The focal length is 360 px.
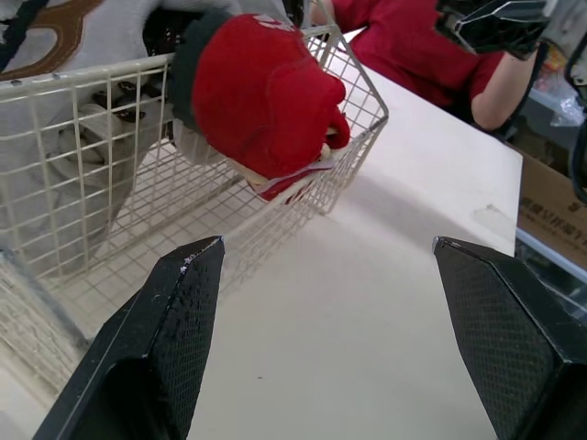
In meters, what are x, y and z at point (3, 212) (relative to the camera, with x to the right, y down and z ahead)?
(-0.114, -0.002, 0.139)

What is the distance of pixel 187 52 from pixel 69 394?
0.13 metres

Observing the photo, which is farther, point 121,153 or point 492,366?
point 121,153

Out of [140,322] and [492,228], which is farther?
[492,228]

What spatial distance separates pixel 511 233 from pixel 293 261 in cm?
31.0

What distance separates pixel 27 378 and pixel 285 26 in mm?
207

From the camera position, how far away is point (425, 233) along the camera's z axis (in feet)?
1.25

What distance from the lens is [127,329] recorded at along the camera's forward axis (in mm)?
61

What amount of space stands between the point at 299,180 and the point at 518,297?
0.12m

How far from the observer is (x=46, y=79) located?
0.11m

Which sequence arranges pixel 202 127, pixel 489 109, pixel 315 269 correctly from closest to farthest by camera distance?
pixel 202 127 < pixel 315 269 < pixel 489 109

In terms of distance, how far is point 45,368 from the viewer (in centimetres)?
16.9

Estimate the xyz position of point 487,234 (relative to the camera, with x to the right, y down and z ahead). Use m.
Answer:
(0.223, 0.020, 0.425)

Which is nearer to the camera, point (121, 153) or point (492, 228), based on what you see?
point (121, 153)

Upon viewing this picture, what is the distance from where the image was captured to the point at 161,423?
6.3 cm

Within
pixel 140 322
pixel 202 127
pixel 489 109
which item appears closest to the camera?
pixel 140 322

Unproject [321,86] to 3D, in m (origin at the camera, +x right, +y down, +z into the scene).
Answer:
(0.009, -0.049, 0.137)

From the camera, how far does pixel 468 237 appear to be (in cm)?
40.3

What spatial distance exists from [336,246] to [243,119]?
7.79 inches

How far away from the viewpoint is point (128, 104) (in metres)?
0.15

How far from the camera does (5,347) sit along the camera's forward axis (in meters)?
0.18

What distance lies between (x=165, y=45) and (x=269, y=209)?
0.08m

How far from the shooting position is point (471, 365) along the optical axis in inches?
3.21
